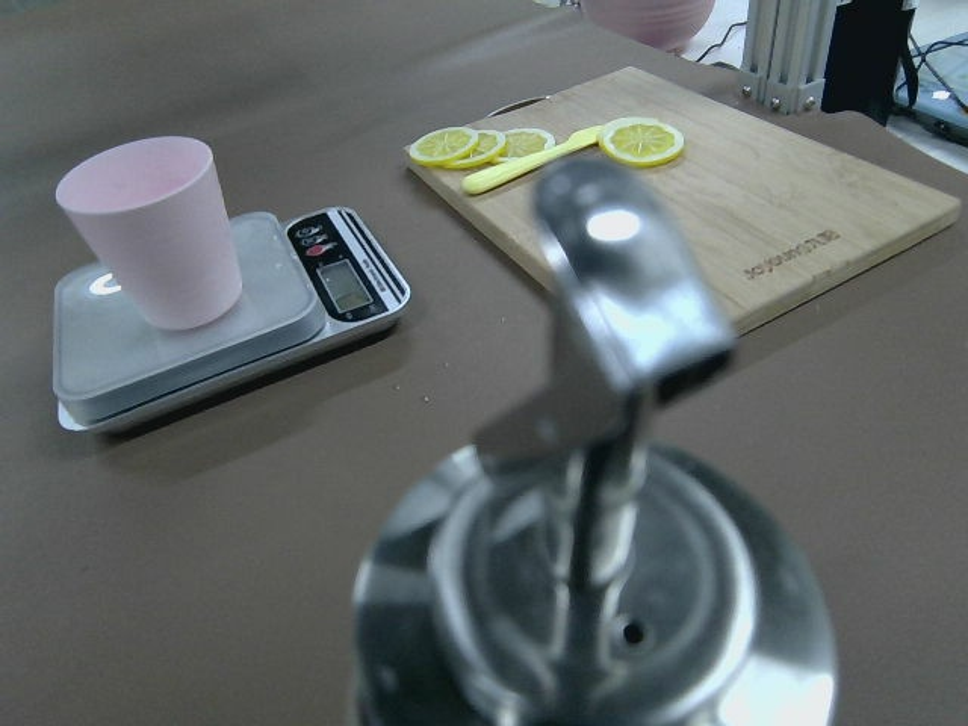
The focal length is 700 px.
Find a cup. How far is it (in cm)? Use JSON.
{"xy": [145, 204], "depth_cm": 32.5}
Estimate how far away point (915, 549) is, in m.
0.280
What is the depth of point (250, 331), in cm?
38.4
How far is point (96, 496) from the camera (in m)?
0.358
